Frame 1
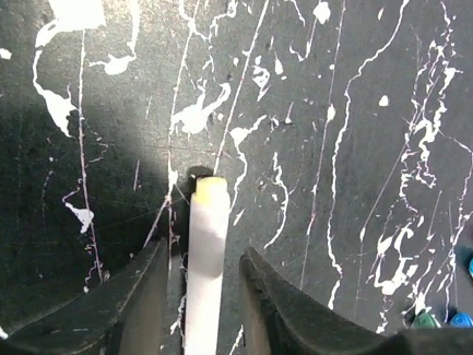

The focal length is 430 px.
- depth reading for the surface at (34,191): 11.9 centimetres.
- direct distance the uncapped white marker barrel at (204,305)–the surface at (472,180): 15.8 centimetres.
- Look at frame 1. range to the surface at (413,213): 21.4 centimetres.
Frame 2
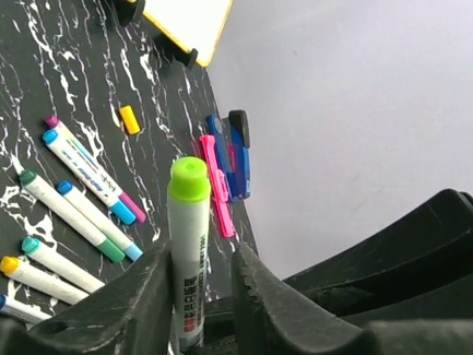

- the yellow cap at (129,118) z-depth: 46.7 centimetres.
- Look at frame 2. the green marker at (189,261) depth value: 11.6 centimetres.
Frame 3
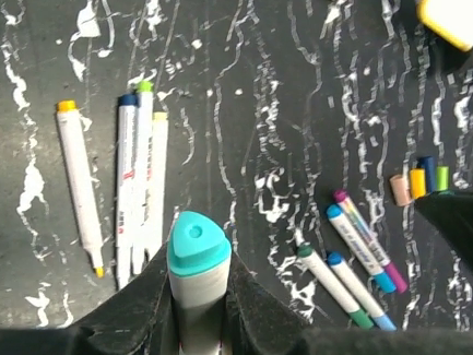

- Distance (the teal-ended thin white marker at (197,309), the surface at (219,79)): 24.6 centimetres.
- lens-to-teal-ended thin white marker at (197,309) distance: 10.5 centimetres.
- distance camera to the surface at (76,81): 26.5 centimetres.
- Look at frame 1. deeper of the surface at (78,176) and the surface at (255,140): The surface at (255,140).
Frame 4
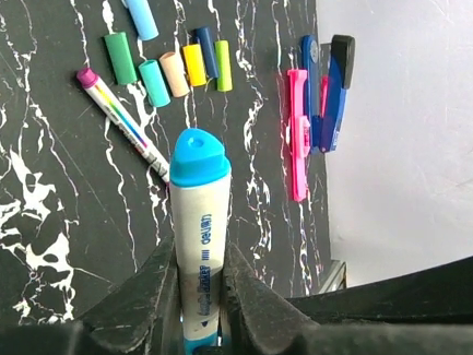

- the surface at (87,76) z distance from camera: 23.5 centimetres.
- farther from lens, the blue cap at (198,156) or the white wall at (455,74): The white wall.
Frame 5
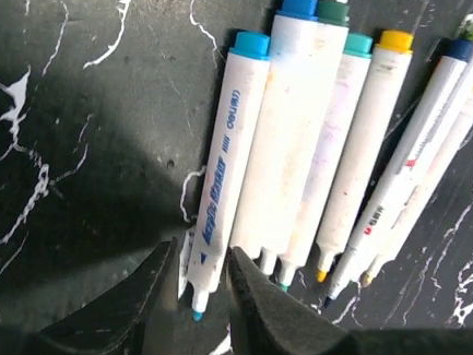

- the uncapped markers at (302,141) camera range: 15.4 centimetres.
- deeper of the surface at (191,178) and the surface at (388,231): The surface at (388,231).
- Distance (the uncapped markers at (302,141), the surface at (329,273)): 9.0 centimetres.
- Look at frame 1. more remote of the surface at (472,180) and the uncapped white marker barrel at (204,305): The surface at (472,180).
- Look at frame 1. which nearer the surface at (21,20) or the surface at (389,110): The surface at (21,20).
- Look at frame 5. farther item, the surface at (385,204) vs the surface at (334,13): The surface at (385,204).
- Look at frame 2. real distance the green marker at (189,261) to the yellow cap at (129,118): 37.6 centimetres.
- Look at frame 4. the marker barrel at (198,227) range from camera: 10.5 centimetres.
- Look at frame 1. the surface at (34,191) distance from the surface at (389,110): 13.7 centimetres.
